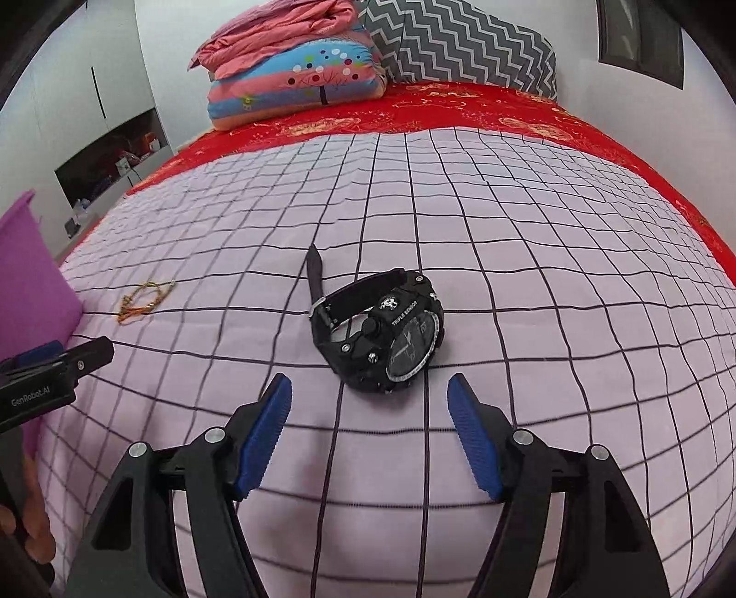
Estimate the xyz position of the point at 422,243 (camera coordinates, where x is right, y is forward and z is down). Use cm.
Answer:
(4.4, 22.5, -5.8)

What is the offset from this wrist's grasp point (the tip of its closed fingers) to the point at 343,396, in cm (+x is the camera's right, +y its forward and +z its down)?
(-1.5, 1.9, 0.8)

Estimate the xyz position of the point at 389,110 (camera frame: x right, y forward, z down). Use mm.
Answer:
(57, 654, -580)

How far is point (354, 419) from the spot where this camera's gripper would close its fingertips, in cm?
2.3

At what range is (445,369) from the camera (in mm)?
152

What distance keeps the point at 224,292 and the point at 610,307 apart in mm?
307

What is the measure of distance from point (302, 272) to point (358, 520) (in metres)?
0.18

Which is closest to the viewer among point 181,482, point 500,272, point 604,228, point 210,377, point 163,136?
point 181,482

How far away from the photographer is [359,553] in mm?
93

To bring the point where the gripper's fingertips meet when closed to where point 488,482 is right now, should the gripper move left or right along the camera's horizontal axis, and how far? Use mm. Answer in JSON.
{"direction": "right", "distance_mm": 34}

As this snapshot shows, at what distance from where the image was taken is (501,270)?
19.6cm

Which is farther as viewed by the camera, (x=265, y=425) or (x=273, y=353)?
(x=273, y=353)

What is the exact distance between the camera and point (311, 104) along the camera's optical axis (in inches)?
29.46

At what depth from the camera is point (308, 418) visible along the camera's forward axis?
0.14 meters

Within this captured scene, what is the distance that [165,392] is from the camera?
6.09 inches

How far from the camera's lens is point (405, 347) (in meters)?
0.13

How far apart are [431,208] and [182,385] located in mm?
263

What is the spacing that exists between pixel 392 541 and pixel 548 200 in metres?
0.35

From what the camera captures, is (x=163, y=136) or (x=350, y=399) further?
(x=163, y=136)

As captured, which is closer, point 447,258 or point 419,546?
point 419,546

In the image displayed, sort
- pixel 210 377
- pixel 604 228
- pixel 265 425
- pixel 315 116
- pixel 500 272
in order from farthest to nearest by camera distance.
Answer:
pixel 315 116, pixel 604 228, pixel 500 272, pixel 210 377, pixel 265 425

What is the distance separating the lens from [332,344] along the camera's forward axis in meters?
0.13

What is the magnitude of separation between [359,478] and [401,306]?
8.3 cm

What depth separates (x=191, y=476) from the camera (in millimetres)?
57

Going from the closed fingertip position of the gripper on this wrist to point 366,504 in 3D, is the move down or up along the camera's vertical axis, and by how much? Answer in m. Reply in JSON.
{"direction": "down", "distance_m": 0.051}

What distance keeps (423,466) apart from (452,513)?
28 millimetres

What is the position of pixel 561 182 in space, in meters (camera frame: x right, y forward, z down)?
(0.269, 0.298, -0.184)
